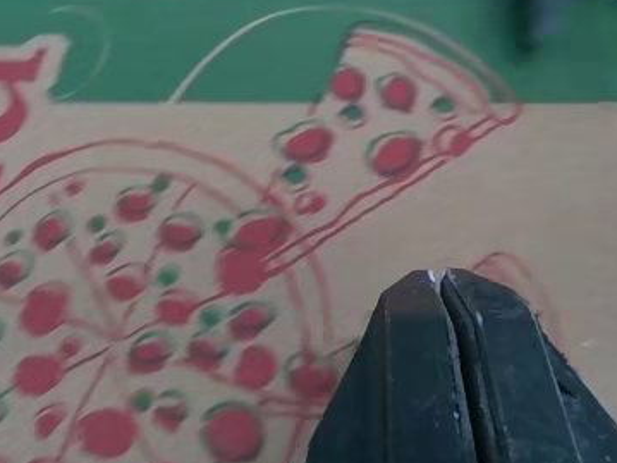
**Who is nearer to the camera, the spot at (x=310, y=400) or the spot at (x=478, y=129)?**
the spot at (x=310, y=400)

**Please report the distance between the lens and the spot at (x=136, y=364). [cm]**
about 11.8 cm

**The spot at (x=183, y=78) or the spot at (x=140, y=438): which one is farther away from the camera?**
the spot at (x=183, y=78)

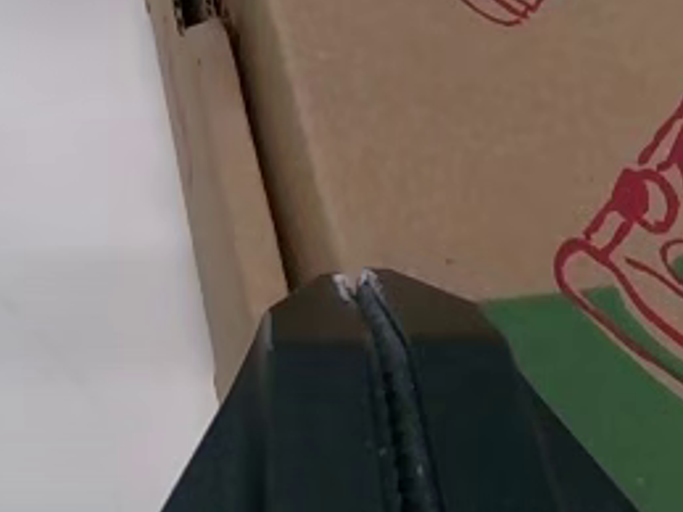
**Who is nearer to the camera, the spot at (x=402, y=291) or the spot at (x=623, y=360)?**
the spot at (x=402, y=291)

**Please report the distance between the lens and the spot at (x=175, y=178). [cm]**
about 19.2 cm

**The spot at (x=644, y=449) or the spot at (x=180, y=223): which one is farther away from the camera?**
the spot at (x=180, y=223)

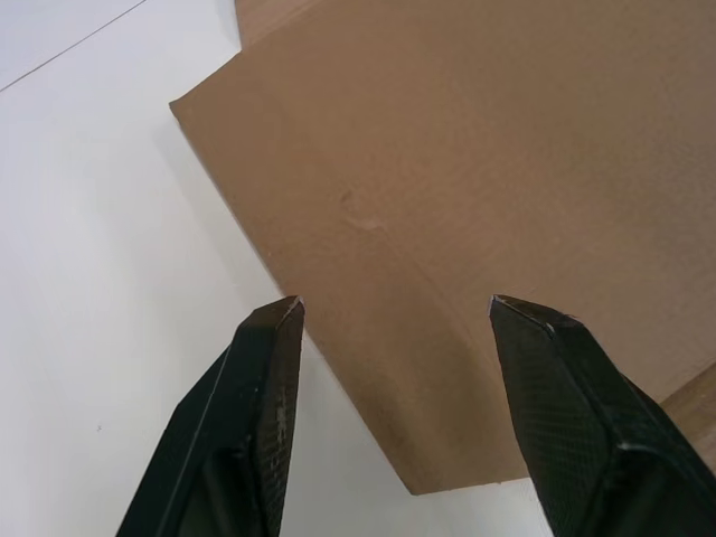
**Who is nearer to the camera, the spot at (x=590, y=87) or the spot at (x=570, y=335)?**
the spot at (x=570, y=335)

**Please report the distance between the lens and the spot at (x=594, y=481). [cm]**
about 6.0 cm

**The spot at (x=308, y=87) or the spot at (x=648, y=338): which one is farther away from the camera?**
the spot at (x=308, y=87)

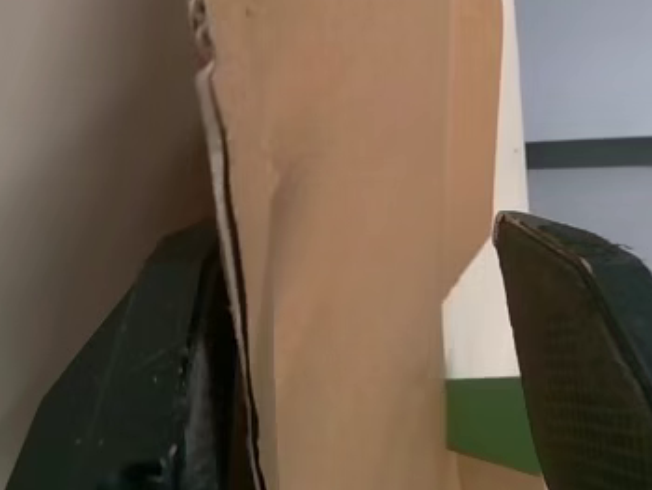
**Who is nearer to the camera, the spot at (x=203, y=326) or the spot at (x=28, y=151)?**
the spot at (x=203, y=326)

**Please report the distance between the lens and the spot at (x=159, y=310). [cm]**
about 7.1 cm

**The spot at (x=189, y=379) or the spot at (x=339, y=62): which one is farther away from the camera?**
the spot at (x=339, y=62)

